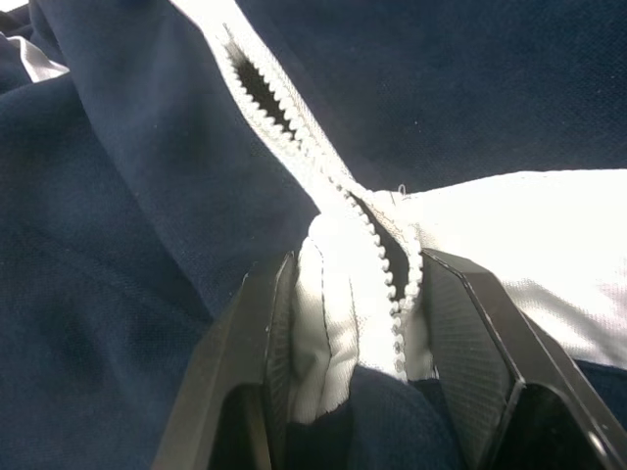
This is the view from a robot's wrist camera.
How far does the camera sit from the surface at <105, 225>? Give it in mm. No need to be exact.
111 mm

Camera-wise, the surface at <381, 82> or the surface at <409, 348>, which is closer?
the surface at <409, 348>

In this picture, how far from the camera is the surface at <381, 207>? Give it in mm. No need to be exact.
100 mm

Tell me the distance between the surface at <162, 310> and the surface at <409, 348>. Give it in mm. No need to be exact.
64 mm

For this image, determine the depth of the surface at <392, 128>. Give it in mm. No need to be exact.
115 mm

